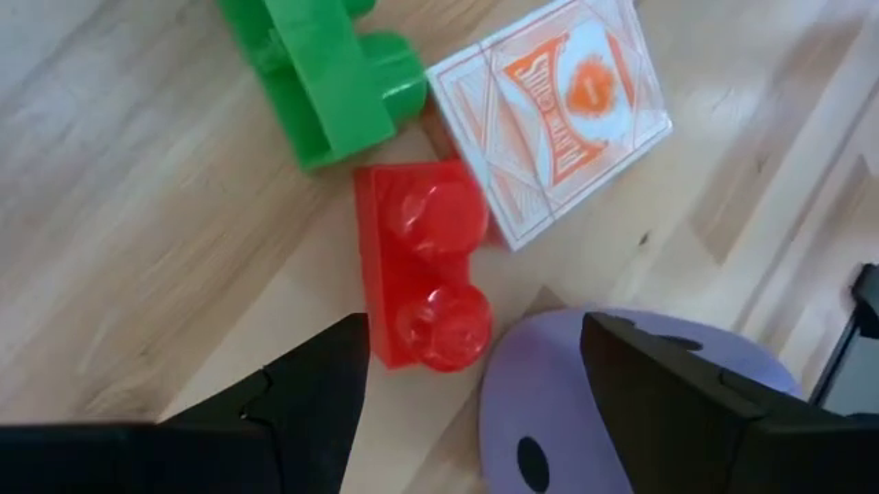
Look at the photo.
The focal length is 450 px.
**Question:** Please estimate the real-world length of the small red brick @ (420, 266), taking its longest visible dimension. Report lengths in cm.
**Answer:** It measures roughly 5.7 centimetres.

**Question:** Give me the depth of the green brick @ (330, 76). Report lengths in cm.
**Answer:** Estimated at 10.6 centimetres.

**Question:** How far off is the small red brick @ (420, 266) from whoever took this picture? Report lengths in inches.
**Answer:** 4.9 inches from the camera.

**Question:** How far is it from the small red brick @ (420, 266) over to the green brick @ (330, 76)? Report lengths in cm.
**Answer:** My estimate is 5.4 centimetres.

